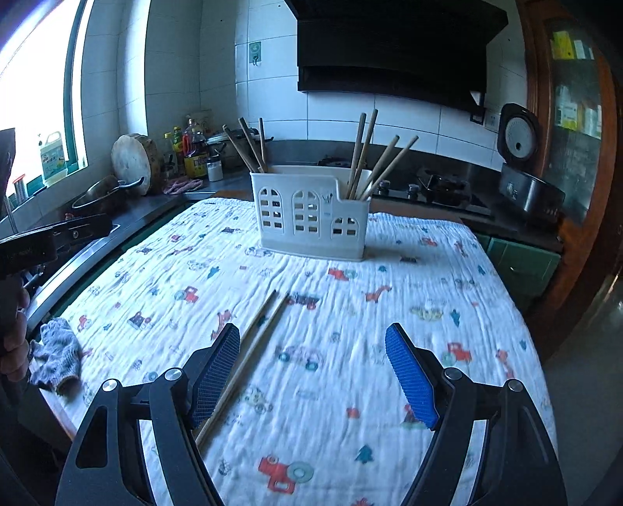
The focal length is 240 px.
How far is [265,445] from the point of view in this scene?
0.166 metres

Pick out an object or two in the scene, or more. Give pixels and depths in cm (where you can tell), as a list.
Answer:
- patterned cloth [389, 311]: 30.1 cm
- grey knitted glove [57, 356]
- stove [428, 191]: 81.3 cm
- open rice cooker [526, 171]
- white plastic utensil holder [312, 218]: 37.6 cm

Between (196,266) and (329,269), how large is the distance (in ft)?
0.762

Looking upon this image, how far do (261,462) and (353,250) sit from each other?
0.332 meters

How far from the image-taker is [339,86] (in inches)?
34.22

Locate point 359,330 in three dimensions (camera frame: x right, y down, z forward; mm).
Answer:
(59, 79, 278)

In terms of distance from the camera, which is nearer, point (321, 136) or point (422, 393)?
point (422, 393)

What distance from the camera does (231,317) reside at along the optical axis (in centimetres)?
29.7

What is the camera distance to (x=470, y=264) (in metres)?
0.396

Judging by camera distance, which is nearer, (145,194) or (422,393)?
(422,393)

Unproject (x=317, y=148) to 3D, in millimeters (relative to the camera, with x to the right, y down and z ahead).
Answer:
(36, -585, 1105)

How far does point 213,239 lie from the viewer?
1.556 feet

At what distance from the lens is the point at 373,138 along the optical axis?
3.387 feet

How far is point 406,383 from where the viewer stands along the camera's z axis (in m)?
0.085

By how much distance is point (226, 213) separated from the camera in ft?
1.940

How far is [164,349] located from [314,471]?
0.725ft

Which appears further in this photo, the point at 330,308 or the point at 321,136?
the point at 321,136

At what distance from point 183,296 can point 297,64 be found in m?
1.088
